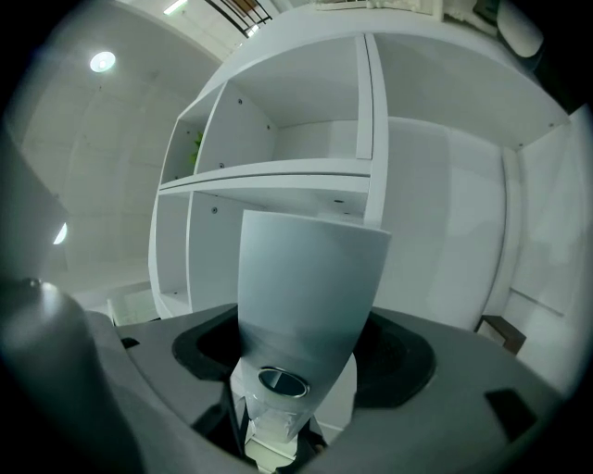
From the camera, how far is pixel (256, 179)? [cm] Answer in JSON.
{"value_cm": 16.5}

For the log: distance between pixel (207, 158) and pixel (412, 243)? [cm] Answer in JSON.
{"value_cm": 50.0}

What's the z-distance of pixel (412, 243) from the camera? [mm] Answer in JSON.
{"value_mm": 281}

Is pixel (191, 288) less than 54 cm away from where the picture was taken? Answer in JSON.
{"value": true}

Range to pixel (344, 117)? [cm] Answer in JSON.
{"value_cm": 31.6}

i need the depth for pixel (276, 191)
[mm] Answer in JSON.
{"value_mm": 172}

